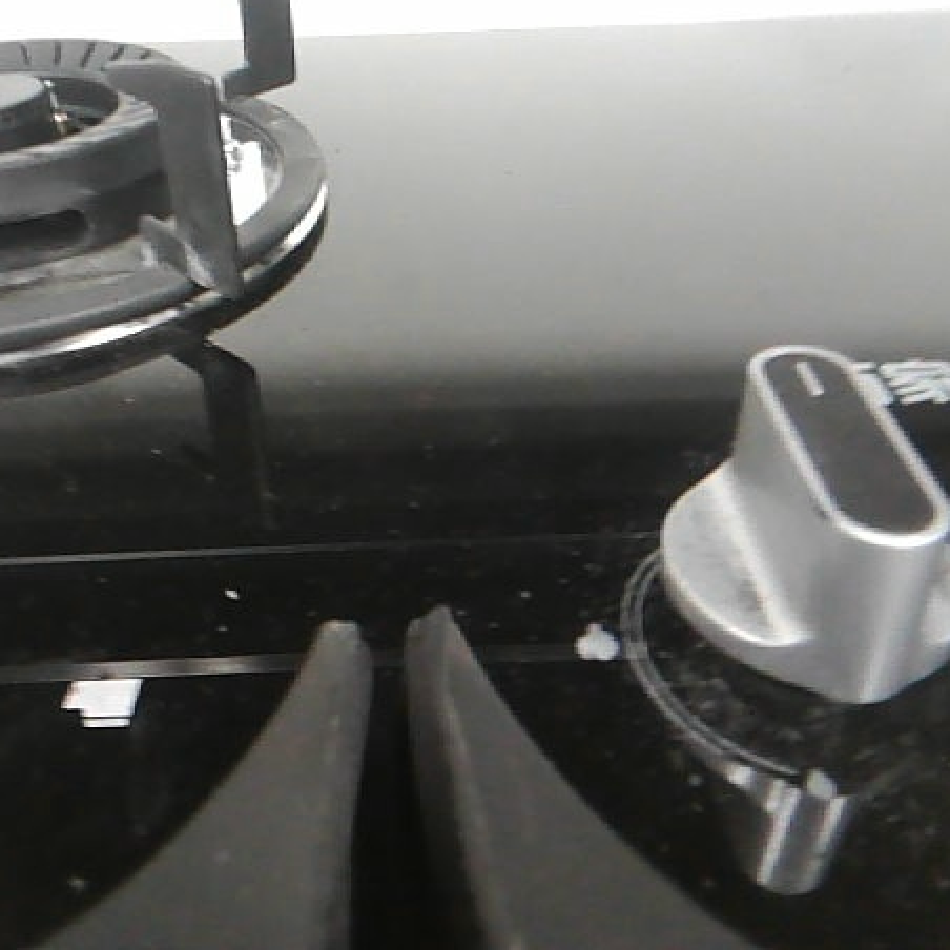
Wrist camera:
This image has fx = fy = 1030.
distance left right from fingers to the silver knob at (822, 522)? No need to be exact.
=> Right: 5 centimetres.
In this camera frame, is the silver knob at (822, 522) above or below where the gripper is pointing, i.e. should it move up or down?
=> Up.
